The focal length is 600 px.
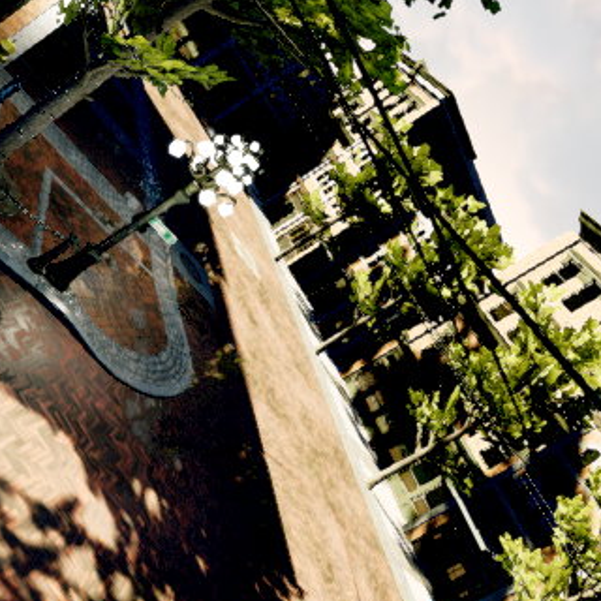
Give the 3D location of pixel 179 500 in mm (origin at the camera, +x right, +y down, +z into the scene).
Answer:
(-1971, 3331, 9791)

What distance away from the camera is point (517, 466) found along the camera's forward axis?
2312cm

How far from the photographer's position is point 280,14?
936cm

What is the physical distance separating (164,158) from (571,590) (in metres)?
21.6

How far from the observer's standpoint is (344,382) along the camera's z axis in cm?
3162

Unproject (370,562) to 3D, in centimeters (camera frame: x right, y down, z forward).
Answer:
(217, 799, 1757)

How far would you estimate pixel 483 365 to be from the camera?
20832 mm

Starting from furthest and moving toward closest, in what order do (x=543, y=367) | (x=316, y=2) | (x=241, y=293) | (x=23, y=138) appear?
(x=241, y=293) > (x=543, y=367) > (x=23, y=138) > (x=316, y=2)

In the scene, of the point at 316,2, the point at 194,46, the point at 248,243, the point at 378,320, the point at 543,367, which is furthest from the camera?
the point at 194,46

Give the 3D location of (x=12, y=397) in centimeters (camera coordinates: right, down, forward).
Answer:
(-358, 124, 764)

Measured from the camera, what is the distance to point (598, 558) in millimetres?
14946

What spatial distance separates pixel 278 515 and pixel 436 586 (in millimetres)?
13311

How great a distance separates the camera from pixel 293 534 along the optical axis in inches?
528

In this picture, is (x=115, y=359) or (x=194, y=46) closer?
(x=115, y=359)

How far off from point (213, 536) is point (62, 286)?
4853 millimetres

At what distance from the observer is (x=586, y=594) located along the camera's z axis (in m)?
16.7

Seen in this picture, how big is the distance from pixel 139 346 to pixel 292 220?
95.0 feet

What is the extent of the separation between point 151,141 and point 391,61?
15338 millimetres

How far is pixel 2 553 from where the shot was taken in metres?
6.07

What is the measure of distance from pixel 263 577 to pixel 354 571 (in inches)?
224

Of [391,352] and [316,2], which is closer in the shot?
[316,2]

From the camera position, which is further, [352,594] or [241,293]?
[241,293]

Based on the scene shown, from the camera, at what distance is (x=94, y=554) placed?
7237 millimetres
